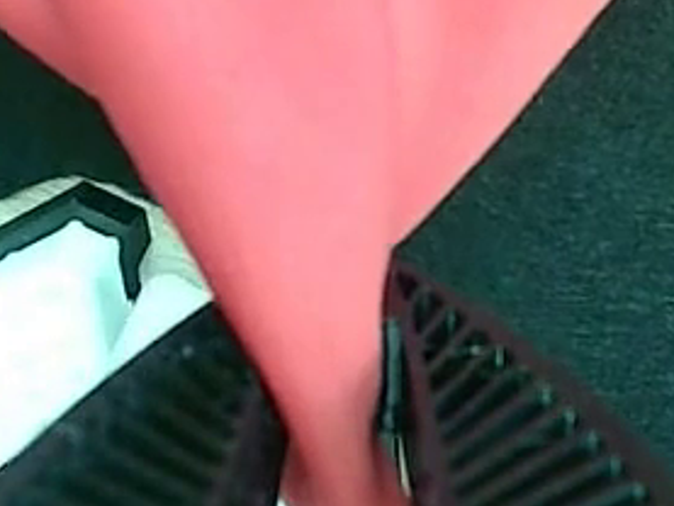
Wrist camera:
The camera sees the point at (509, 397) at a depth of 0.109 metres.
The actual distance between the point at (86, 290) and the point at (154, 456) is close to 0.115 metres.
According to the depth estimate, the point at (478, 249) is 0.215 metres from the camera.
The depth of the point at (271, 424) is 0.115 metres.
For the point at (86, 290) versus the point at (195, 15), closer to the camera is the point at (195, 15).
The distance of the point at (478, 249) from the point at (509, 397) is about 0.107 metres.
